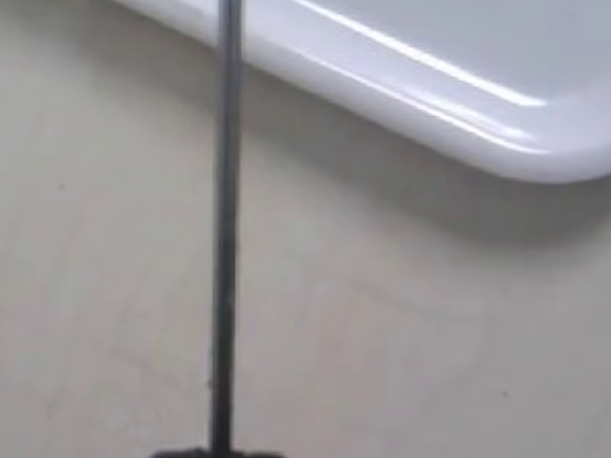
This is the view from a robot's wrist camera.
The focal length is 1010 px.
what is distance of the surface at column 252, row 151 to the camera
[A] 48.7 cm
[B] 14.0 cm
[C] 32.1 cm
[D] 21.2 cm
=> D
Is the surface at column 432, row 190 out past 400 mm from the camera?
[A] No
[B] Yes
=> A
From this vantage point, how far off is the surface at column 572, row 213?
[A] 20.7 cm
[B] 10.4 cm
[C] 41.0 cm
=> A
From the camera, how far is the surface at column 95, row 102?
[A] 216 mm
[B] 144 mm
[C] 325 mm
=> A
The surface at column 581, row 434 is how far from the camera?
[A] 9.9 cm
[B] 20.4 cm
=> B
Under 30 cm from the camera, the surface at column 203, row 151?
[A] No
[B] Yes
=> B
